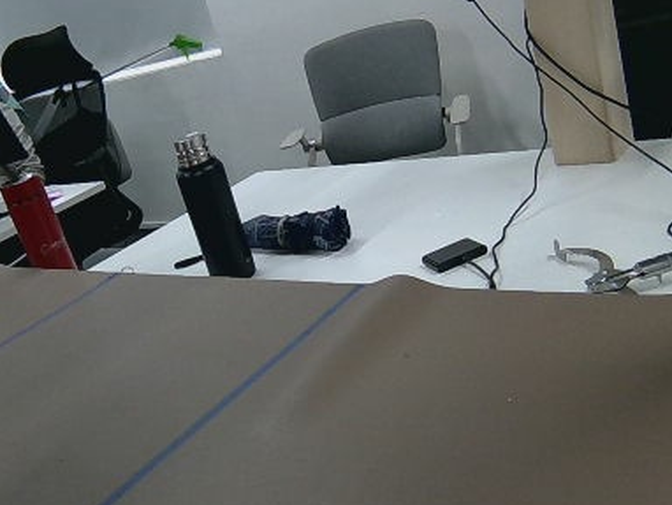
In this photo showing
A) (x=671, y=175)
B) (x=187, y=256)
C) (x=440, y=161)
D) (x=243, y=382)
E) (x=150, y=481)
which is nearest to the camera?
(x=150, y=481)

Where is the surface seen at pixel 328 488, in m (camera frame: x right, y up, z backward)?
(-0.005, -0.153, -0.529)

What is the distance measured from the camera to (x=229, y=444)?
608 mm

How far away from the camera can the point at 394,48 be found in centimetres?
259.1

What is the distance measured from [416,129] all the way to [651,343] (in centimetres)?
203.2

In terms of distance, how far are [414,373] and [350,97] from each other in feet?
6.950

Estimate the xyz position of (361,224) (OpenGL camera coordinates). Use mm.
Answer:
(40, 45, -1294)

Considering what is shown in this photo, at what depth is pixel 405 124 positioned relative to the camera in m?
2.572

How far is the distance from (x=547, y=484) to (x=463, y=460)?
0.190 feet

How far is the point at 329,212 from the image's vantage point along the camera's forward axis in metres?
1.219

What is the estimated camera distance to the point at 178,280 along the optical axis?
0.975 metres

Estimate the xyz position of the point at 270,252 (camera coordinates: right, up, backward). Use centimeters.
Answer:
(-10.5, 0.0, -128.3)

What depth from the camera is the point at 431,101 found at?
255.9 cm

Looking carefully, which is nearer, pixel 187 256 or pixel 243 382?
pixel 243 382

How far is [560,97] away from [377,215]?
1.079 feet

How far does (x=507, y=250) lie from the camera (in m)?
1.053

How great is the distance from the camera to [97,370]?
2.602 feet

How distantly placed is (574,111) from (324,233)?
42.1cm

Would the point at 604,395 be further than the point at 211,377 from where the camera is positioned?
No

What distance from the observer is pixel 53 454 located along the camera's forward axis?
661 millimetres

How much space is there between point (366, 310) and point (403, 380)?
137 millimetres

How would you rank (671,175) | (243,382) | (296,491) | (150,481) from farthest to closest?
(671,175), (243,382), (150,481), (296,491)

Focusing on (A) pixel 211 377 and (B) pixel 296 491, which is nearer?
(B) pixel 296 491
